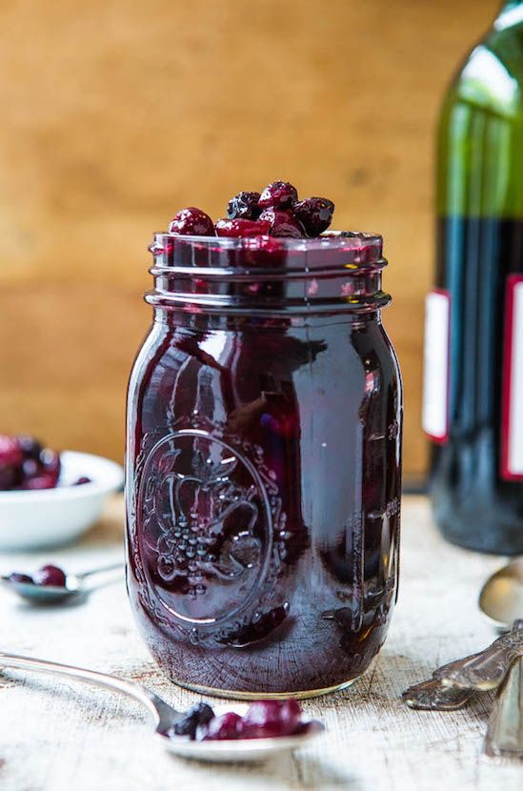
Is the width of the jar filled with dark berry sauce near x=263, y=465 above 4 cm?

Yes

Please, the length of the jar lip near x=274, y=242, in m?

0.063 m

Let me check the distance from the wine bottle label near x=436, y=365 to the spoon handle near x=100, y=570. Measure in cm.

16.0 cm

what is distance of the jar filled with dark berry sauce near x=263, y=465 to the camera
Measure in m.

0.446 m

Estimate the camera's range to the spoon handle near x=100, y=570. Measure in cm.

58.1 cm

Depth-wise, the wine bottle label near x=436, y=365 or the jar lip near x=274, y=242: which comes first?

The jar lip

